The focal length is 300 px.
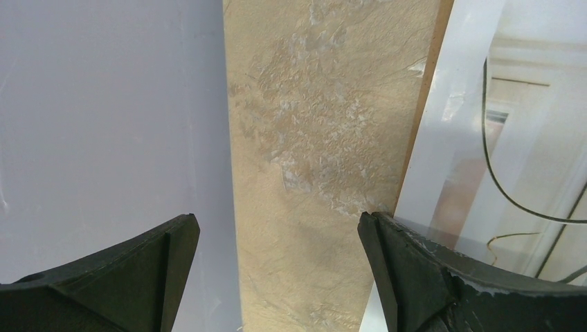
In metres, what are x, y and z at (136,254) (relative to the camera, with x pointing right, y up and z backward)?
(-0.050, -0.026, -0.091)

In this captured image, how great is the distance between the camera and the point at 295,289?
19.9cm

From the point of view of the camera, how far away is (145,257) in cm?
9.7

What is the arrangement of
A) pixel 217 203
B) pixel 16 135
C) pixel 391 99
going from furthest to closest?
1. pixel 217 203
2. pixel 16 135
3. pixel 391 99

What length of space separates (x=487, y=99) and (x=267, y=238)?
153 millimetres

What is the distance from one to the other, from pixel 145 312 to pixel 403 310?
0.089 m

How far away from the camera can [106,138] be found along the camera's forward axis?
0.196 meters

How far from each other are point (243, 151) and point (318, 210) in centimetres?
7.0

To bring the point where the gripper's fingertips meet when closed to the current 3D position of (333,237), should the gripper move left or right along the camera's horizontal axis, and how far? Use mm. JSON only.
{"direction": "right", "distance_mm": 28}

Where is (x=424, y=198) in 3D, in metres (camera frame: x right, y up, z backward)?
(0.057, -0.013, -0.133)

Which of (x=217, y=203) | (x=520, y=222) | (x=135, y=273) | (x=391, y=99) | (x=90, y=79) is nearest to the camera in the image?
(x=135, y=273)

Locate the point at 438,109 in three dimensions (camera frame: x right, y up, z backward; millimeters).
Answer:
(58, 25, -122)

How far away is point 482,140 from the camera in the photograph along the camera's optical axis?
115mm

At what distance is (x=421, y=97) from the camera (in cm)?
12.7

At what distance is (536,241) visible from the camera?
10.9 cm

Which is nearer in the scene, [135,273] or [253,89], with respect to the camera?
[135,273]

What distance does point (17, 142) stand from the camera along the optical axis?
16.3cm

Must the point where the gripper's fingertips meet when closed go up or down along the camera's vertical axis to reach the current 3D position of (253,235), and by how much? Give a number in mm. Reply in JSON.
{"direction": "down", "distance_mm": 23}

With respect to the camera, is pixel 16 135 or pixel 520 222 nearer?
pixel 520 222

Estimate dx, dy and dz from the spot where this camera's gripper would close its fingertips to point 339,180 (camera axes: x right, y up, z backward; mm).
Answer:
(30, 19, -13)

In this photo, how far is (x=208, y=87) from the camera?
22.7cm

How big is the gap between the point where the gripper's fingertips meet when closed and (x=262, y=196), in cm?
5.7

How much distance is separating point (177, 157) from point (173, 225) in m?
0.128

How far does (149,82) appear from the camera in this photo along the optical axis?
0.211m

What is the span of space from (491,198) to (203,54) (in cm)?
20.7

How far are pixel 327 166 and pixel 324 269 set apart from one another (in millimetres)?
63

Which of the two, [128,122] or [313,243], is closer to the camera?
[313,243]
